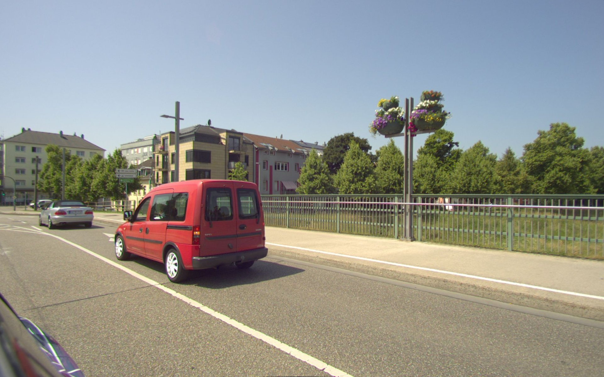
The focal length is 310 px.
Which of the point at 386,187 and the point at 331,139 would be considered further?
the point at 331,139

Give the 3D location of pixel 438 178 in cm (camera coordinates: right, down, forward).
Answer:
(1899, -116, 4228)

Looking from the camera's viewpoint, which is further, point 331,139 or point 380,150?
point 331,139

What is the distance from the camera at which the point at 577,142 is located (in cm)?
5807

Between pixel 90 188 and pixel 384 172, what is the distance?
114 feet

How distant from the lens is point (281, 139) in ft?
219

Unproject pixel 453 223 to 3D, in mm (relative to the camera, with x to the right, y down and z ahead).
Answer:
(3985, 890, 8002)

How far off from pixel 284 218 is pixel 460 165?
47.5m

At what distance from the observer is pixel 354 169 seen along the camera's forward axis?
33.9 m

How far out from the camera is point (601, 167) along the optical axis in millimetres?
74541

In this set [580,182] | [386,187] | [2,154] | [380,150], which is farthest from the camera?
[2,154]

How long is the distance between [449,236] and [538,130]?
229 feet

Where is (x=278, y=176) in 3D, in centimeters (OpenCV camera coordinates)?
(-339, -192, 5546)

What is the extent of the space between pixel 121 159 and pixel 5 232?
23.2 meters

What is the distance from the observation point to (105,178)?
32.9m

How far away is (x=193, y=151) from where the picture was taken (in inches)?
1742

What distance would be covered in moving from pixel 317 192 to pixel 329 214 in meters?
27.1

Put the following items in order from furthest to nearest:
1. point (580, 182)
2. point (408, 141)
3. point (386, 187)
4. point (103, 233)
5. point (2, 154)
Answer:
point (2, 154) > point (580, 182) > point (386, 187) > point (103, 233) > point (408, 141)

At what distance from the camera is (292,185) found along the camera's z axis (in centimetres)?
5708

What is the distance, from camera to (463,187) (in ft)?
146

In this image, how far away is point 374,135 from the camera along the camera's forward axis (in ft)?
31.2

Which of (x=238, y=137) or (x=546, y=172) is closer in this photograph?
(x=238, y=137)

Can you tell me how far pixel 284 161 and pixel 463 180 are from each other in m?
28.8
